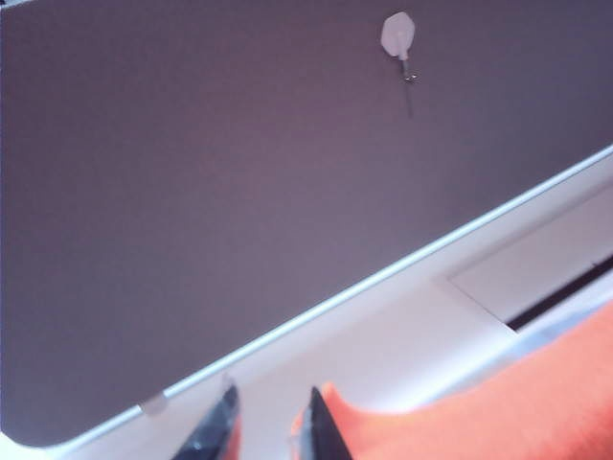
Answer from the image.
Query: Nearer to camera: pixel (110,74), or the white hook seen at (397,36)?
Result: The nearer one is pixel (110,74).
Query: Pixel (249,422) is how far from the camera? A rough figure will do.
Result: The camera is 39 centimetres from pixel (249,422).
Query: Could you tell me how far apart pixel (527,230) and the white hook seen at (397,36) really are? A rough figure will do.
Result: I'd say 28 centimetres.
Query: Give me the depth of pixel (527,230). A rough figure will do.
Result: Its depth is about 50 centimetres.
